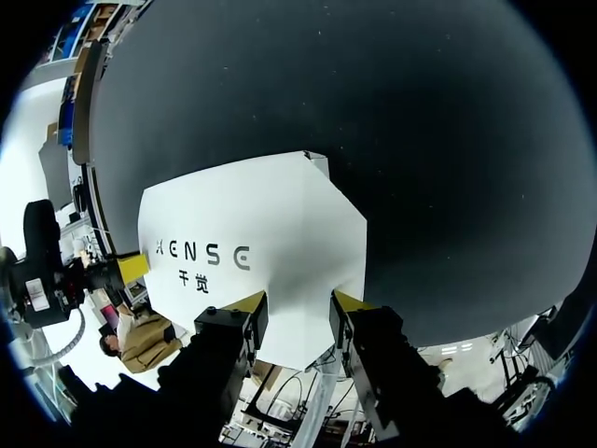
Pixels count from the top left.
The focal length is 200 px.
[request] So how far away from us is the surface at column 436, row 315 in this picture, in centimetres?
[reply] Somewhere near 14.4 centimetres.
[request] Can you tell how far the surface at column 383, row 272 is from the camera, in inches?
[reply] 5.9 inches from the camera.
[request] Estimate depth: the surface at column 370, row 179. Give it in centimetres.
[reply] Somewhere near 13.0 centimetres.
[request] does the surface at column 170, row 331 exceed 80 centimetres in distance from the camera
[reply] yes
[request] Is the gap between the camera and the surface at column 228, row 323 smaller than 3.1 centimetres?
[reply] no
